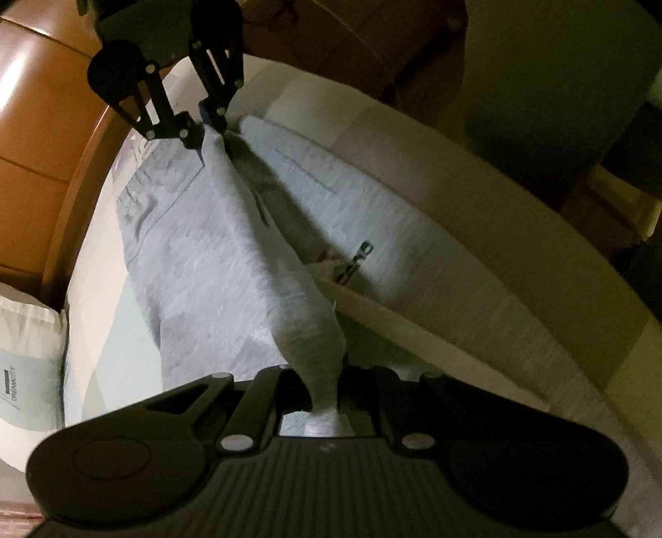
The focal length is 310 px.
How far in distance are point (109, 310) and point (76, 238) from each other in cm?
33.3

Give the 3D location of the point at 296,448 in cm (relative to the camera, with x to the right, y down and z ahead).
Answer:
(-0.7, 3.8, 6.1)

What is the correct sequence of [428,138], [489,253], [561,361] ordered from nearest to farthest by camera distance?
[561,361], [489,253], [428,138]

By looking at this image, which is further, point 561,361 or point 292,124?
point 292,124

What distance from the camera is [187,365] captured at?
21.8cm

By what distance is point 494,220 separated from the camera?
129 millimetres

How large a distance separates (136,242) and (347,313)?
0.269 m

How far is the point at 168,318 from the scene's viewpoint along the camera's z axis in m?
0.242

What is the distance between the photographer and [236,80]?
216mm

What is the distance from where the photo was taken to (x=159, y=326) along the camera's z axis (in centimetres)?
24.8

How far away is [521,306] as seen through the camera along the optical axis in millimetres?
117

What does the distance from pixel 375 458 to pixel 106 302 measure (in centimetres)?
45.2

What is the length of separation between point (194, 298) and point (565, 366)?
0.808 feet

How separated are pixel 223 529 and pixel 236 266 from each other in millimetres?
185

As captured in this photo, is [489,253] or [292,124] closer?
[489,253]

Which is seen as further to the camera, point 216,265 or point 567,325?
point 216,265

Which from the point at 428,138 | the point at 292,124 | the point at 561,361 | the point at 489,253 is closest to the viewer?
the point at 561,361

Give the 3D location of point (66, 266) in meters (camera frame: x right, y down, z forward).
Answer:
(-0.615, -0.030, 0.530)

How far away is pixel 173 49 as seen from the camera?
0.570 feet

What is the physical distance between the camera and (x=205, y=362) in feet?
0.691

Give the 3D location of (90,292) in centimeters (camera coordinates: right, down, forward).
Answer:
(-41.4, 2.3, 42.0)

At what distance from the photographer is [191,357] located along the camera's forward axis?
21.8 centimetres
